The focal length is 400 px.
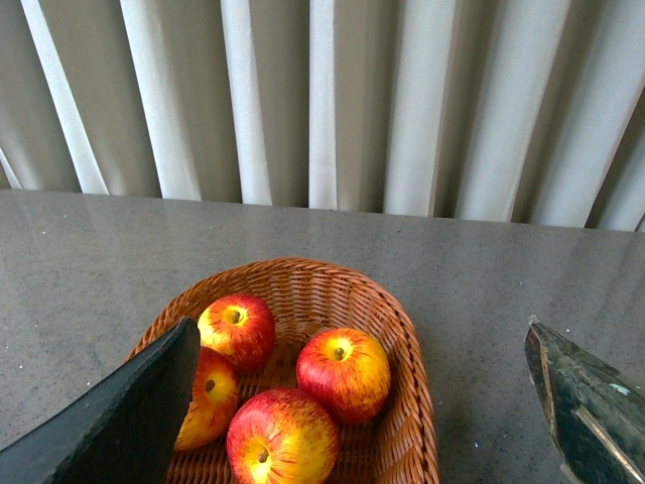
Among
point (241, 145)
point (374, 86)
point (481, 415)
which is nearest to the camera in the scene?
point (481, 415)

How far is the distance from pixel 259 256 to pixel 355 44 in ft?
1.041

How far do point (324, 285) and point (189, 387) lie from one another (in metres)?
0.335

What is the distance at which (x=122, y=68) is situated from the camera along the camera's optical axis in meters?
0.630

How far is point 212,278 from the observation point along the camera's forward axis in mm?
412

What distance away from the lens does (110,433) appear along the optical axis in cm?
6.5

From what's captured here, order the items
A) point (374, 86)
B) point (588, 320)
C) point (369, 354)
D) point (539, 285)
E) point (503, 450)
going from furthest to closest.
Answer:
point (374, 86), point (539, 285), point (588, 320), point (503, 450), point (369, 354)

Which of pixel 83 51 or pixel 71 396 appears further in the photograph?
pixel 83 51

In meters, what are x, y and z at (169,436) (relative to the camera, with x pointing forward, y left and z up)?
(0.085, 0.032, -0.040)

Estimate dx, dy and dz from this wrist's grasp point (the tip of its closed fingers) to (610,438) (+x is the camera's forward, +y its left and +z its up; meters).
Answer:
(-0.030, -0.043, -0.013)

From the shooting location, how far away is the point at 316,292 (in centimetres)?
43.2

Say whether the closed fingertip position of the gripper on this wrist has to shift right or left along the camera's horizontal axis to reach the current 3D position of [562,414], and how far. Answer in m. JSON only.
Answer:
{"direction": "right", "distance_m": 0.042}

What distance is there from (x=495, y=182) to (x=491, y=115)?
104mm

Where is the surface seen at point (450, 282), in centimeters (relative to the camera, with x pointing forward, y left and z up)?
(52.9, -17.1, -4.7)

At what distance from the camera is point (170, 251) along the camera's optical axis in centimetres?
58.5

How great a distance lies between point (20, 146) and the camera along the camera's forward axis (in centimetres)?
69.9

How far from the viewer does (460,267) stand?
1.837 feet

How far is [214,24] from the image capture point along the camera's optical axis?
584 millimetres

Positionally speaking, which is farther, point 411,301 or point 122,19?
point 122,19

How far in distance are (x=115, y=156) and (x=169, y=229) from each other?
0.585ft

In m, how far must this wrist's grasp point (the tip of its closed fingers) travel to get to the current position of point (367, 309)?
0.299

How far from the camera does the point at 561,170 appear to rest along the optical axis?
624 millimetres

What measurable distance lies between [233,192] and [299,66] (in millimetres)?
258

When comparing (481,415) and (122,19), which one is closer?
(481,415)

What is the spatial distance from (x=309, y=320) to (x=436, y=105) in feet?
1.170

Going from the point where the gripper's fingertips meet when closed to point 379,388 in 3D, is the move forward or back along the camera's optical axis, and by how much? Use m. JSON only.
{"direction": "forward", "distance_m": 0.193}

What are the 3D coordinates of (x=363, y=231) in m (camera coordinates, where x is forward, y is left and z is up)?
(0.643, -0.067, 0.025)
